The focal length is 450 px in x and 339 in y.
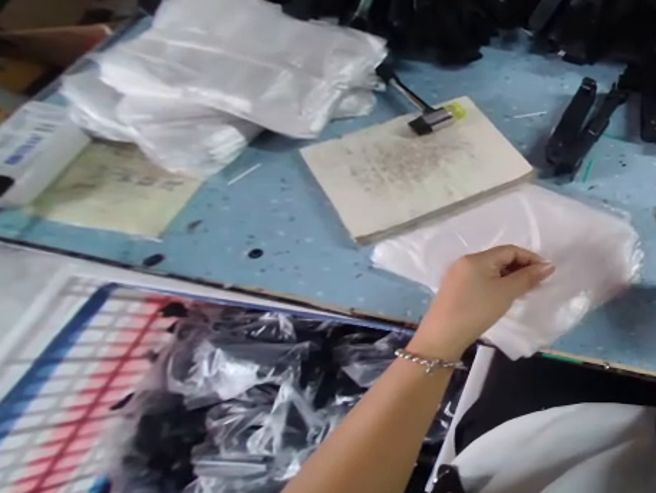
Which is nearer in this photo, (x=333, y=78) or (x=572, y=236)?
(x=572, y=236)

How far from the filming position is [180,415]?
106.4 centimetres

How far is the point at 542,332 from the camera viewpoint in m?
0.40

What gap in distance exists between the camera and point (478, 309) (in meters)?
0.36

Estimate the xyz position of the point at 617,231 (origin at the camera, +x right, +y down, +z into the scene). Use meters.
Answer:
(0.254, -0.012, 0.391)

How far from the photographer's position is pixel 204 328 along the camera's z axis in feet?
3.25

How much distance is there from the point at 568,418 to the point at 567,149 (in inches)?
14.20

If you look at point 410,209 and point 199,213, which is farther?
point 199,213

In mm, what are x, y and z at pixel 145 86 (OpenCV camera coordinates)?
(-156, -206, 581)

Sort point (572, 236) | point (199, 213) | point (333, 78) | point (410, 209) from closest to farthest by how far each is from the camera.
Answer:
point (572, 236) → point (410, 209) → point (333, 78) → point (199, 213)

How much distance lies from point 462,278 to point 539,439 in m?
0.23

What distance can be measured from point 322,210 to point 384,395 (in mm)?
269

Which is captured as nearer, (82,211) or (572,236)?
(572,236)

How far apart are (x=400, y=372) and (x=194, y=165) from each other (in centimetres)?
37.2

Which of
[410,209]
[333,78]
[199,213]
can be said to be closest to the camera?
[410,209]

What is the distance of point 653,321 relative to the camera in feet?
1.18

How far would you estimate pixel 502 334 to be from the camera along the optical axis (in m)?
0.41

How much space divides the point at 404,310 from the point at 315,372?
0.41 meters

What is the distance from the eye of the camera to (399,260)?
47.7 centimetres

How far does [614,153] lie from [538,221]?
0.14 metres

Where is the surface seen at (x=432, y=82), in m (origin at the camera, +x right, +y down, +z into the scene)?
(0.101, -0.258, 0.557)

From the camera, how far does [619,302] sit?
14.77 inches

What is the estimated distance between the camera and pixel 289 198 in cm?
57.3
